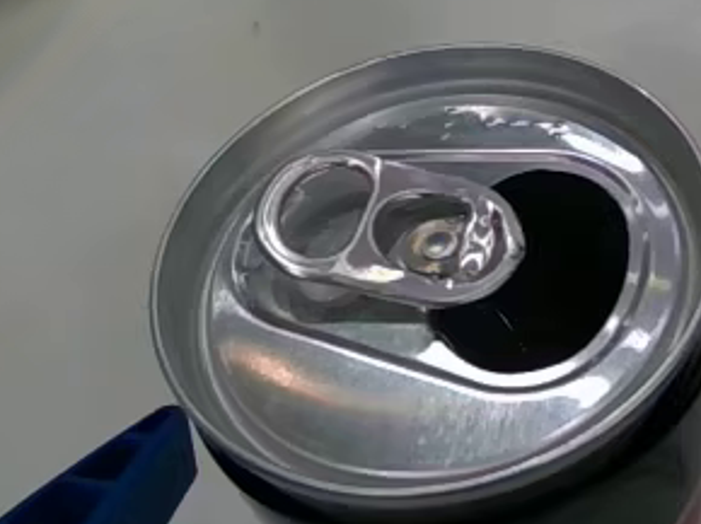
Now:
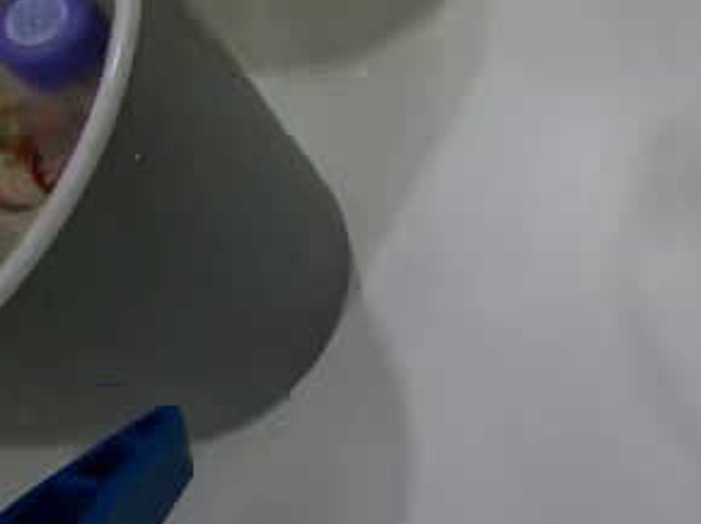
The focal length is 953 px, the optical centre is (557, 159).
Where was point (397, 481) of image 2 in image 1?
out of view
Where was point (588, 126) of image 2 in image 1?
[101, 199]
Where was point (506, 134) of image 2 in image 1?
out of view
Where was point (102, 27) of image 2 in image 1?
out of view
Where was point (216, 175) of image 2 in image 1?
out of view
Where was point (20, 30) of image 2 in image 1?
out of view
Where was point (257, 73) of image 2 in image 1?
out of view
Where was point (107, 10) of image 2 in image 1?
out of view
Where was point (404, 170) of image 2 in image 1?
out of view
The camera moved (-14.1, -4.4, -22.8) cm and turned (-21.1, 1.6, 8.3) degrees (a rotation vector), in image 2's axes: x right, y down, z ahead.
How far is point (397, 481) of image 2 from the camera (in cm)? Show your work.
In image 1: out of view, so can't triangulate
Estimated depth ≈ 41.0 cm
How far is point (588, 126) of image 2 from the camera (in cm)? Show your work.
In image 1: (101, 199)
Lens distortion: small
With the camera's turn undone = (101, 199) rotated by (21.1, -1.6, -8.3) degrees = (33, -90)
Parallax in x = 33 - 588 = -555 px
Pixels from centre = 33 - 557 = -524 px
Depth = (focal length · move right - pixels from centre · move ahead) / parallax = (953 · (-14.1) - (-524) · (-22.8)) / (-555) = (-13437.3 - 11947.2) / (-555) = -25384.5 / (-555) = 45.7 cm
